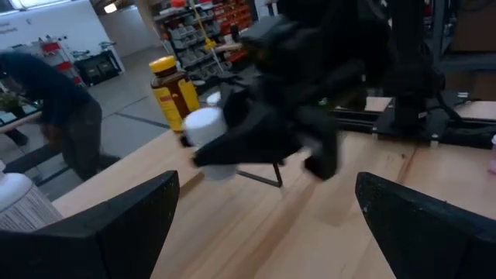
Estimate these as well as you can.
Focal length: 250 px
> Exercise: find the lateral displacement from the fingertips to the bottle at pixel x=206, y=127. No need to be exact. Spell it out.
left: five centimetres
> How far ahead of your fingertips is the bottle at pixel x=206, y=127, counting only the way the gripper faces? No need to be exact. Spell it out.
eleven centimetres
